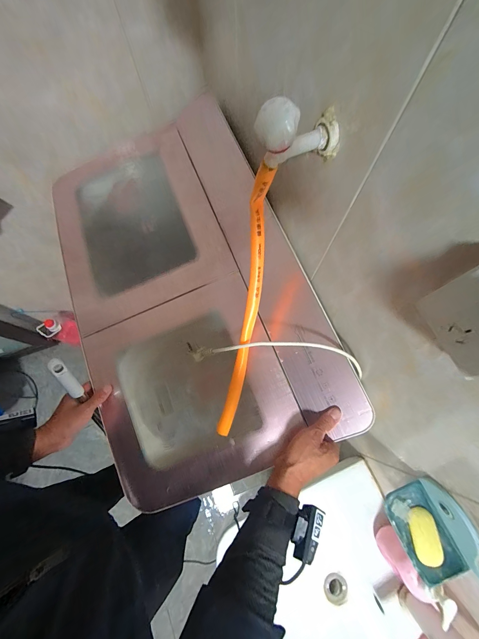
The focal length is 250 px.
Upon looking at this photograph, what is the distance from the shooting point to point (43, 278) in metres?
1.144

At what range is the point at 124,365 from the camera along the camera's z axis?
57.4 centimetres

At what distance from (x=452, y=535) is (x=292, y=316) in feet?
1.459

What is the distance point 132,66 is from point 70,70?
0.152 meters

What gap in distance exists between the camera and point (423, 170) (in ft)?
0.774

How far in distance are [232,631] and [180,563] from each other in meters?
0.466

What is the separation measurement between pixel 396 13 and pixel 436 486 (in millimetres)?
557

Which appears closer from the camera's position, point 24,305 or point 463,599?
point 463,599

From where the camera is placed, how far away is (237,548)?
34.6 cm

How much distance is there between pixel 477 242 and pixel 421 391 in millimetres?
214

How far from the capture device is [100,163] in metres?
0.709

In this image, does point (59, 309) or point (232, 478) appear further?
point (59, 309)

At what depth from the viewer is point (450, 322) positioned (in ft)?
0.756

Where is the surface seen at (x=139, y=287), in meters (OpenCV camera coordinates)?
(-0.231, -0.072, 0.593)

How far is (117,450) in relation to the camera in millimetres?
521

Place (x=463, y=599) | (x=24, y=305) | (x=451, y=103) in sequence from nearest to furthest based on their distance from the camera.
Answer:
(x=451, y=103) → (x=463, y=599) → (x=24, y=305)

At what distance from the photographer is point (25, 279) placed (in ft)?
3.635

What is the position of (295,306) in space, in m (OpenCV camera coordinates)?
(0.126, -0.027, 0.576)

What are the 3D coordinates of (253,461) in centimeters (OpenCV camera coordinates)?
(2.6, 26.2, 45.7)

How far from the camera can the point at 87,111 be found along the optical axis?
27.95 inches

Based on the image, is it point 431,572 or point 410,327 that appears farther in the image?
point 431,572

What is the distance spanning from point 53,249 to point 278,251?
944 millimetres

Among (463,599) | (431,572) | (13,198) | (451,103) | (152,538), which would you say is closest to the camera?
(451,103)
